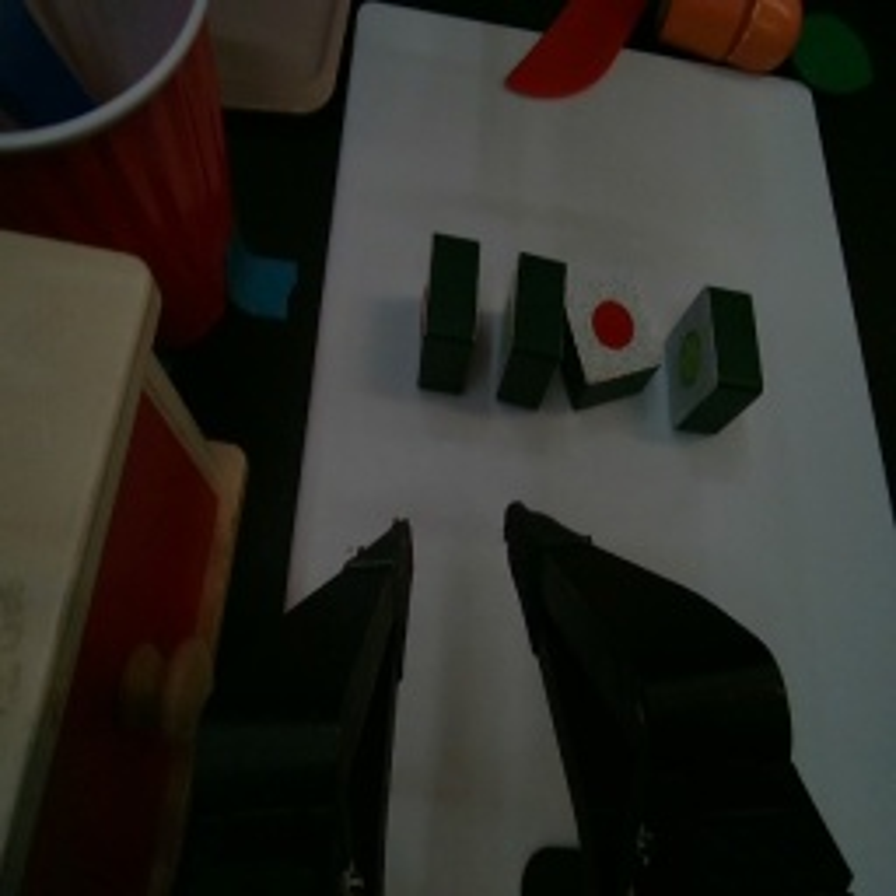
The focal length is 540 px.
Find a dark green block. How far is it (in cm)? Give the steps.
Location: (537, 316)
Endpoints: (510, 328), (562, 335)
Apparent size = sqrt((562 - 510)^2 + (335 - 328)^2) = 52 px
Physical size: about 2.0 cm
Depth = focal length * physical size / apparent size = 540 * 2.0 / 52 = 20.8 cm
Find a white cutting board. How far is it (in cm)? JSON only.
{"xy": [666, 180], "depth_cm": 27.0}
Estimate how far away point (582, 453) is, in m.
0.227
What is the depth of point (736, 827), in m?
0.066
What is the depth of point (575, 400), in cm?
22.7
